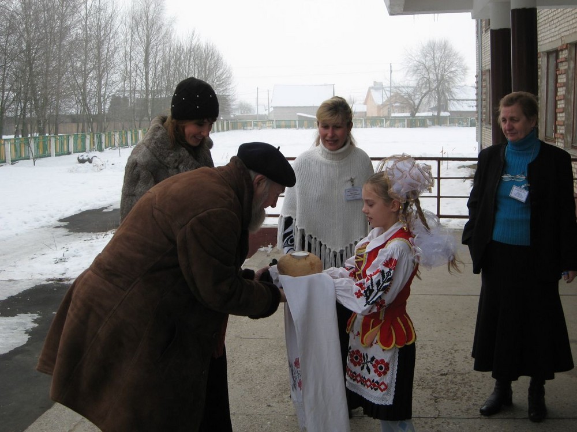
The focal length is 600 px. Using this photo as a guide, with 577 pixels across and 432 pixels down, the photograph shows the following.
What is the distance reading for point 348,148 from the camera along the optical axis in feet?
11.7

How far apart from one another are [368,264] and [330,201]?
0.88 meters

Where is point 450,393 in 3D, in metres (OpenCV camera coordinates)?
(1.05, 1.15, 3.90)

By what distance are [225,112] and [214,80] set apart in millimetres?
7949

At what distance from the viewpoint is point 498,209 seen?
3422 millimetres

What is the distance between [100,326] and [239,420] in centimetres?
172

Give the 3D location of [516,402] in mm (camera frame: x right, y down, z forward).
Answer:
(1415, 1160, 3742)

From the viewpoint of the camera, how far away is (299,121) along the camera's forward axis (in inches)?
3054

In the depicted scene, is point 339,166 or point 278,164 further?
point 339,166

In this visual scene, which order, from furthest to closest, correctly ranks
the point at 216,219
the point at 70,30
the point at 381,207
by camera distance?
the point at 70,30
the point at 381,207
the point at 216,219

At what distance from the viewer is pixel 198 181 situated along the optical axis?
2207 mm

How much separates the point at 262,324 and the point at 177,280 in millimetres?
3273

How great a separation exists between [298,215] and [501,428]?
1688 millimetres

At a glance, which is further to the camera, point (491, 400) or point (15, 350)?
point (15, 350)

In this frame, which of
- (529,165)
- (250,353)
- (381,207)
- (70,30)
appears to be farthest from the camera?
(70,30)

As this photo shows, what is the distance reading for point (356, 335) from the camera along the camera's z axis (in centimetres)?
285

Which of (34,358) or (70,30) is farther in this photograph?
(70,30)

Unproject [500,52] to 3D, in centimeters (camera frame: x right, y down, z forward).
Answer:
(276, -213, 785)

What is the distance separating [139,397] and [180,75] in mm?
59601

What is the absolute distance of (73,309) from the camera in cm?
224

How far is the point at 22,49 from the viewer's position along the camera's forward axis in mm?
33219

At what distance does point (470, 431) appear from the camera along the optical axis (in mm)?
3410

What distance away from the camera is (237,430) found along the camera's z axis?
11.6 feet
